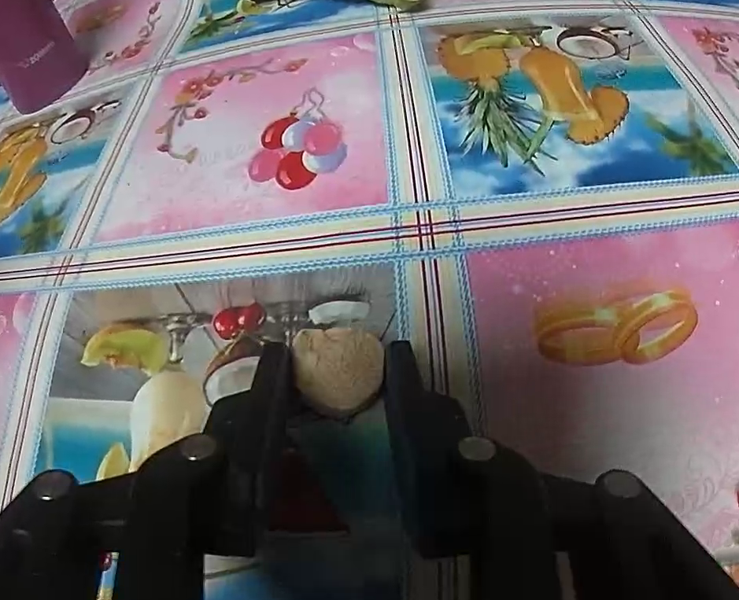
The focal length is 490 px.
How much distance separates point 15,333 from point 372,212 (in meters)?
0.15

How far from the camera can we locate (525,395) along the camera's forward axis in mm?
124

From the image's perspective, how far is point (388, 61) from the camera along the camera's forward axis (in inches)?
8.23

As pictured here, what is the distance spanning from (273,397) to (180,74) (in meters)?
0.22

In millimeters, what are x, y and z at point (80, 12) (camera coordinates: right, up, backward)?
(-252, 246, -313)

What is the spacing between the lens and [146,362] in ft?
0.48

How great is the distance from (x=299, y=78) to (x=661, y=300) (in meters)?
0.18

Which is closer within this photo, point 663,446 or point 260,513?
point 260,513

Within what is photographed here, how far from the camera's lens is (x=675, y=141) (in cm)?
16.0

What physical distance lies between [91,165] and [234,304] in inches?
5.06

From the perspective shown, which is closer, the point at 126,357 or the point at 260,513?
the point at 260,513

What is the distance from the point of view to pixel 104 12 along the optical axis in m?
0.30

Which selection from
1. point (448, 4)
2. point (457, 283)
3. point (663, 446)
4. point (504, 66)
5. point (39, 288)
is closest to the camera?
point (663, 446)

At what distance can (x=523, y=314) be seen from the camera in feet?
0.44

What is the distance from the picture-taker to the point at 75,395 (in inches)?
5.58

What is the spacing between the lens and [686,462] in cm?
10.5

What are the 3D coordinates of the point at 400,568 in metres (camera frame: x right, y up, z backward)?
(0.009, -0.067, -0.106)
